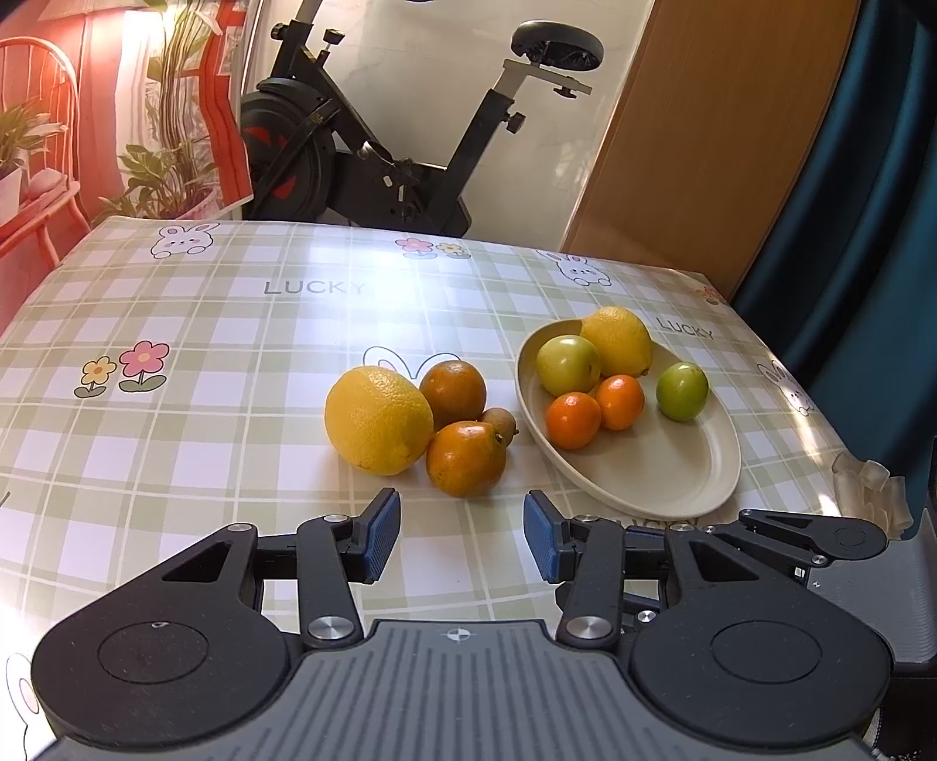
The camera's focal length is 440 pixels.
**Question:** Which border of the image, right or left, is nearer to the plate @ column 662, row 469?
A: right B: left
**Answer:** A

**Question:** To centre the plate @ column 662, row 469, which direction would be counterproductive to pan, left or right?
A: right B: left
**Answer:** B

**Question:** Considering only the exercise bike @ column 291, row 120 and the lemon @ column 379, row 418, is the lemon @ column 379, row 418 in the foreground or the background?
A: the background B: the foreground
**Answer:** B

